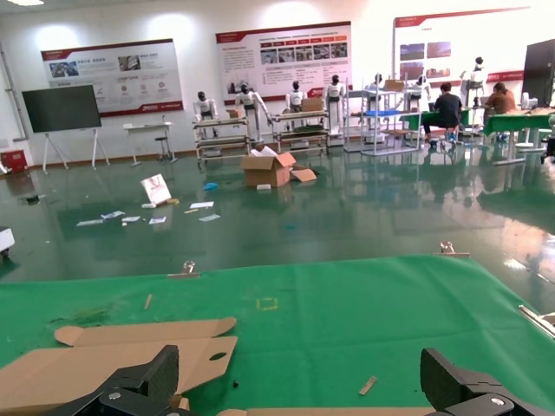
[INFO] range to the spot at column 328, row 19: 598 cm.
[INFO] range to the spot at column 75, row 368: 48 cm.
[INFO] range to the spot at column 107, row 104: 622 cm.
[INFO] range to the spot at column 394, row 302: 60 cm.
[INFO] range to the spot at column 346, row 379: 45 cm.
